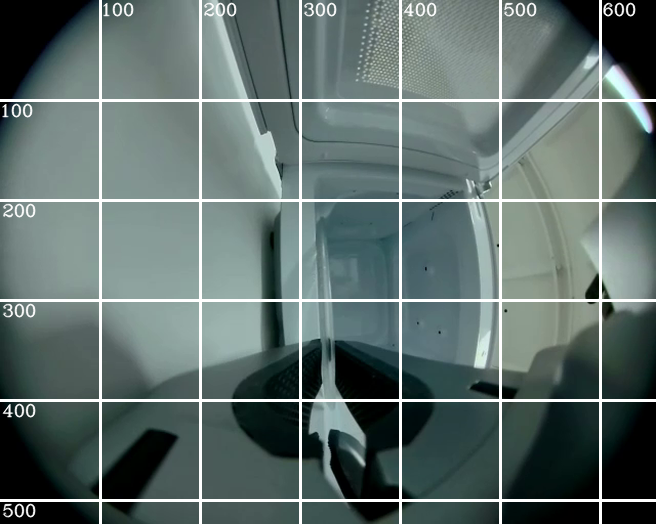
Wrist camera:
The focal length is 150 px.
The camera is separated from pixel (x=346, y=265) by 38.4 cm.
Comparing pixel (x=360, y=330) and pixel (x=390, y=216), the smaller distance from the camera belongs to pixel (x=390, y=216).
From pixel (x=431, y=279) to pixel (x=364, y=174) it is 21.7 cm.
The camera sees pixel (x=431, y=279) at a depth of 24.1 cm.
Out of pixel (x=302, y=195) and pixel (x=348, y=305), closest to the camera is pixel (x=302, y=195).
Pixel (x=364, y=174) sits 12.2 cm from the camera.
